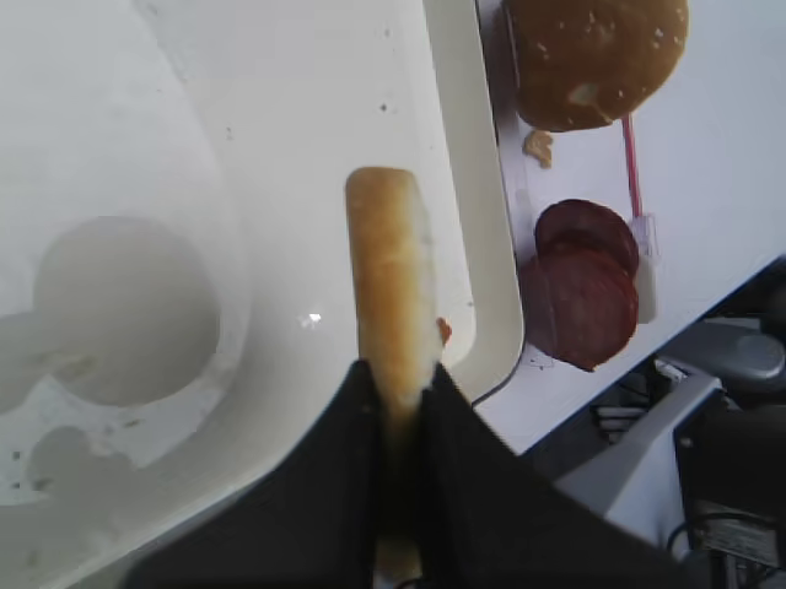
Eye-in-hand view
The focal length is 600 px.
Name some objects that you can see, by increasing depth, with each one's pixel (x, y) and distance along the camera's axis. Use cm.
white tray: [177, 301]; 20.8 cm
brown bread bun: [583, 64]; 27.0 cm
red salami slice: [582, 308]; 29.6 cm
red salami slice: [574, 222]; 32.3 cm
brown crumb: [538, 144]; 34.8 cm
red stick: [628, 127]; 42.7 cm

